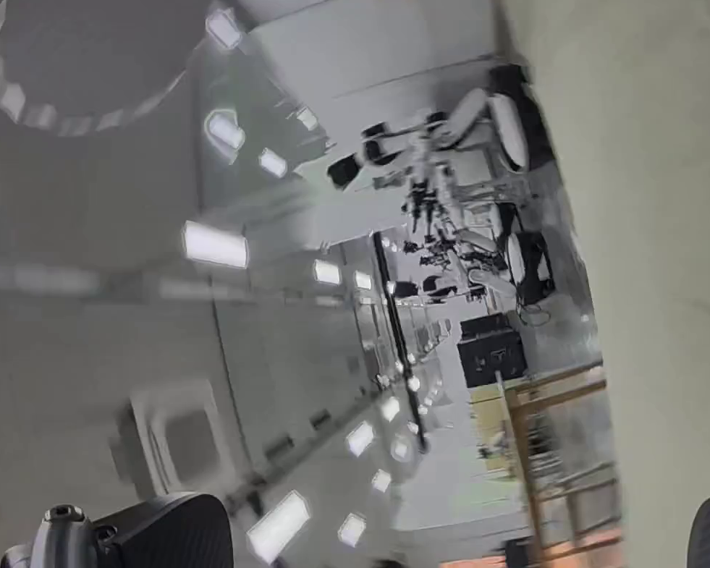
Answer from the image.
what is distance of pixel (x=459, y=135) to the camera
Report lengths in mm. ~2508 mm
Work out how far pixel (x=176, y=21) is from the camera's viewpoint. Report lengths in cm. ~123.3 cm
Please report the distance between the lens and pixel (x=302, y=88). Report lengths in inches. ~125.8 in
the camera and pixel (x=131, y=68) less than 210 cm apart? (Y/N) Y
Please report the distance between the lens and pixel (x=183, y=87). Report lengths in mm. ~7247 mm
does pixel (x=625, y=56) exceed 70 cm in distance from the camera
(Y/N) N
